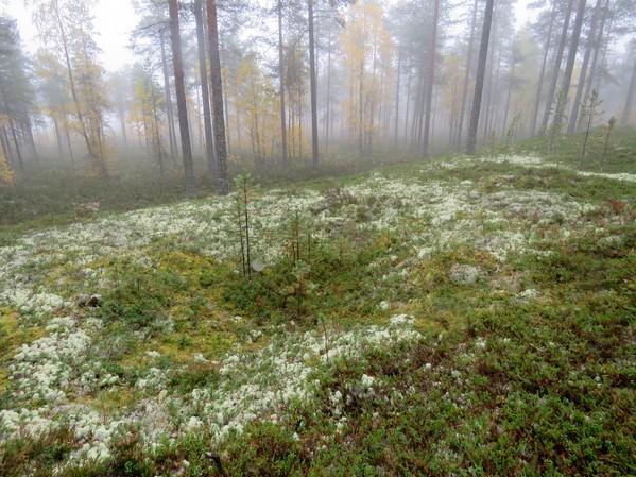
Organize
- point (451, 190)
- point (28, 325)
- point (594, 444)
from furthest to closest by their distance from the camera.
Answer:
point (451, 190), point (28, 325), point (594, 444)

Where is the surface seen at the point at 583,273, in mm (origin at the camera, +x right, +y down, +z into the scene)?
(5535, 731, 6394)

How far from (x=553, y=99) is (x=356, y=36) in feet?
72.3

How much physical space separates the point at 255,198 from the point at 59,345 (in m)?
11.2

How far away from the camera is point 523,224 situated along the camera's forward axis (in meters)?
9.06

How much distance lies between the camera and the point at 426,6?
98.2 feet

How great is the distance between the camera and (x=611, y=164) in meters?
14.5

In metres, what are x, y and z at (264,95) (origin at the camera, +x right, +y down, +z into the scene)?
(-4.72, -12.72, 27.15)

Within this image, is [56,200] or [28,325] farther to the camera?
[56,200]

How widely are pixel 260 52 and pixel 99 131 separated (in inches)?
585

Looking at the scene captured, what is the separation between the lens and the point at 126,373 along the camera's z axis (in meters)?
5.22

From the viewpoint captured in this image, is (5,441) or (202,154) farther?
(202,154)

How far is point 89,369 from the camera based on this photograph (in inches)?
205

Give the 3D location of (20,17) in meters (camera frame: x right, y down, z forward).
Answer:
(-28.97, -21.51, 29.76)

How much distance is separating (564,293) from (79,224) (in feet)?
54.2

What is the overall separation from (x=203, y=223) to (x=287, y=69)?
58.2ft

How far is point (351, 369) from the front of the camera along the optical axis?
5.00 meters

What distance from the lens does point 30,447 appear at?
3579 millimetres

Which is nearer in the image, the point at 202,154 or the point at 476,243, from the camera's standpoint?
the point at 476,243

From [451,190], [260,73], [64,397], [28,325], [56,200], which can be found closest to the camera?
[64,397]

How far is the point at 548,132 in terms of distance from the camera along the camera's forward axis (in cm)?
2045

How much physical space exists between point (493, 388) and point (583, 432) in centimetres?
100

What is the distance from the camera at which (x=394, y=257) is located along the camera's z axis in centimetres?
888
